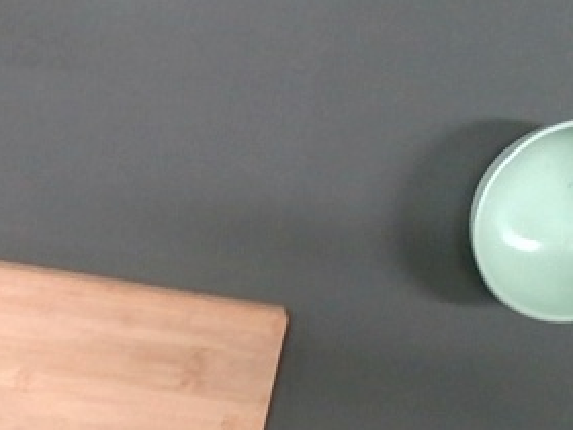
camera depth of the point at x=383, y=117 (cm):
55.8
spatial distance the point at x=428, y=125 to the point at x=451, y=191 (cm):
5.0
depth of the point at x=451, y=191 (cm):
57.7
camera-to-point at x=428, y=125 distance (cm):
56.3
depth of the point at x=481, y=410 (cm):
62.2
